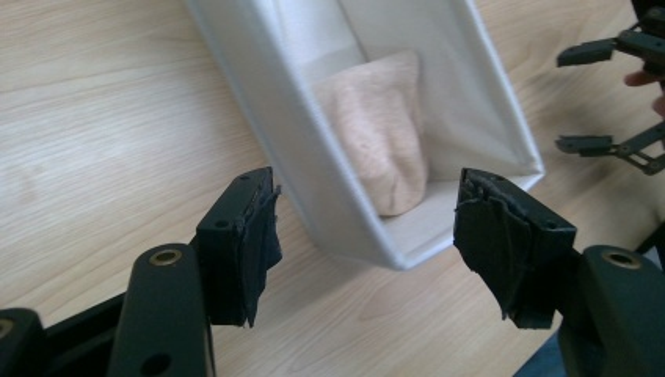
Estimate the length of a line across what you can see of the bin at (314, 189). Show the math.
Physical span ≈ 14.1 cm
Edge pixels: (267, 151), (487, 34)
Span in pixels = √((487 − 267)² + (151 − 34)²) = 249 px
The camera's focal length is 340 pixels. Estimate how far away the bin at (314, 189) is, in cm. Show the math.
Depth = focal length × physical span / span in pixels = 340 × 14.1 / 249 = 19.3 cm
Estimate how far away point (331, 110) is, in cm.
19.5
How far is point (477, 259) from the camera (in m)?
0.095
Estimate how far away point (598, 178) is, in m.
0.369
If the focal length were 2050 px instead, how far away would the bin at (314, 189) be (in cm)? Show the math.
Depth = focal length × physical span / span in pixels = 2050 × 14.1 / 249 = 116.1 cm
